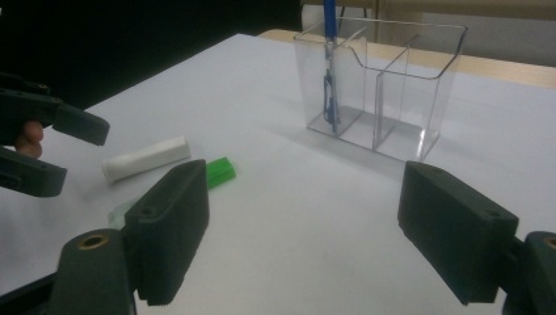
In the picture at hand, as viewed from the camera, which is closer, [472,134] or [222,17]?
[472,134]

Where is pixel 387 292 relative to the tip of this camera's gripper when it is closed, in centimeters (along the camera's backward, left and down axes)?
(-6.8, -6.1, 7.9)

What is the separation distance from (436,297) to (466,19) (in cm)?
256.7

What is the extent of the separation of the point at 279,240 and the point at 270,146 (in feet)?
0.39

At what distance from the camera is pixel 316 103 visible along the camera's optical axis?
0.29 metres

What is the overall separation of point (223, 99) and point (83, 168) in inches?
7.66

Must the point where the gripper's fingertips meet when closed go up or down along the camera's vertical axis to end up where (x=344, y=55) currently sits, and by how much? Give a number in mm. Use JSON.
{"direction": "up", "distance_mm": 89}

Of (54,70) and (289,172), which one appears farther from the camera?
(54,70)

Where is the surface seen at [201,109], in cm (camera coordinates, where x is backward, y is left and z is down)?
(-39.6, 10.6, -6.7)

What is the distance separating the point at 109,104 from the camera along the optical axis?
17.88 inches

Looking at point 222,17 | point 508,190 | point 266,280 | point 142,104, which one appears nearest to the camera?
point 266,280

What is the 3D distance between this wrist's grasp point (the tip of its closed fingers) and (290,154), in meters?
0.18

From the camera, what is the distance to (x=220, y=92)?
424mm

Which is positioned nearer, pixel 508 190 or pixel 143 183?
pixel 508 190

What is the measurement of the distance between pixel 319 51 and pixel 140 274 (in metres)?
0.23

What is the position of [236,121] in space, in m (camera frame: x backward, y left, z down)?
(-0.359, 0.051, -0.045)

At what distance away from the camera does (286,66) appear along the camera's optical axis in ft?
1.49

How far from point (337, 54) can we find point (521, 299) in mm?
209

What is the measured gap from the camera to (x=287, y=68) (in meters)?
0.45

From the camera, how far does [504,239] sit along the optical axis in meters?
0.07

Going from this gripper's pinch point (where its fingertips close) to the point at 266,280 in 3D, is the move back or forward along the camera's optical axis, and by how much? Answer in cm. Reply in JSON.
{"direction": "forward", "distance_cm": 8.7}

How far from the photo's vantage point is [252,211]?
24.7cm

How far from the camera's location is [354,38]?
0.28 meters

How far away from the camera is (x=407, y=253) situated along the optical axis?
0.645ft

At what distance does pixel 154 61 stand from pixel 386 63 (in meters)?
0.92

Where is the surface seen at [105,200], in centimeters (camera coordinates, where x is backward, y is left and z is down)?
(-28.8, 17.5, 4.3)

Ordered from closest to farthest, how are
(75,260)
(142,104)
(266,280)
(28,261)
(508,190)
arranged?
(75,260)
(266,280)
(508,190)
(28,261)
(142,104)
